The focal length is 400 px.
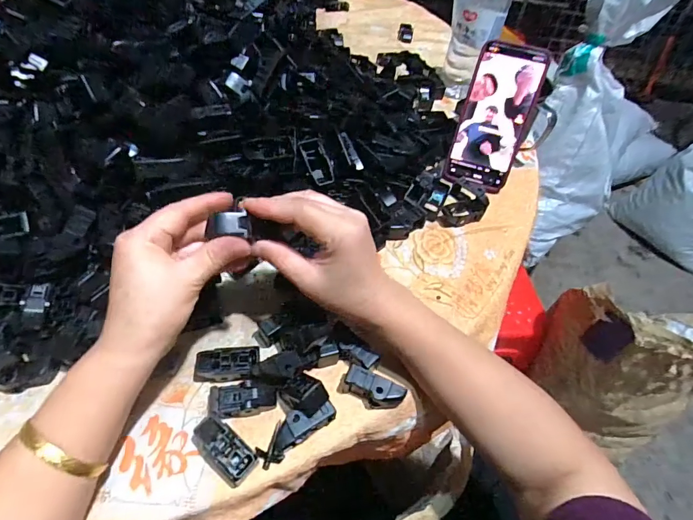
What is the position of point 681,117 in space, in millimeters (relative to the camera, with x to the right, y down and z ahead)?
(1155, -491, 1382)

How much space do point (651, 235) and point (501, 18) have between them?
40.34 inches

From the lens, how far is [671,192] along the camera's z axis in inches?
42.60

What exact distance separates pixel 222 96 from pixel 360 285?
0.220m

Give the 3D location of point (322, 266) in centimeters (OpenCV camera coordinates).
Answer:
(-1.7, 0.5, 28.7)

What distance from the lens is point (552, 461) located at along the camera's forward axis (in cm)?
29.8

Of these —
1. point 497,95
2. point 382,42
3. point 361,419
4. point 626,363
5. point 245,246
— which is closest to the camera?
point 245,246

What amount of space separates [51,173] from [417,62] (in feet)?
1.750

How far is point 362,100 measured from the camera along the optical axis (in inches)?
18.69

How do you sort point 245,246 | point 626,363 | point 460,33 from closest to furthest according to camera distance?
1. point 245,246
2. point 460,33
3. point 626,363

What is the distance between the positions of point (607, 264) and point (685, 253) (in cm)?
18.3

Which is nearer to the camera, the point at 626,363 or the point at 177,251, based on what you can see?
the point at 177,251

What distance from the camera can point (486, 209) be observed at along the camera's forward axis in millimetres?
465

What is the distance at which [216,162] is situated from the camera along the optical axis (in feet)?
1.199

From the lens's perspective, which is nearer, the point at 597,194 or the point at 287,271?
the point at 287,271

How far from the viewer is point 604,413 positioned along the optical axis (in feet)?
2.371

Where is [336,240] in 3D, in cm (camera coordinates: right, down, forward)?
(-0.7, -1.3, 27.4)

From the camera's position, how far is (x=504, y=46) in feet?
1.451

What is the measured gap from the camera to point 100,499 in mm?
273

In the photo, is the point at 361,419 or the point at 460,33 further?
the point at 460,33

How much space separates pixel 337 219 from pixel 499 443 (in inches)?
8.30

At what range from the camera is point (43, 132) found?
324 mm

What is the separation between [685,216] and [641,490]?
71.1cm
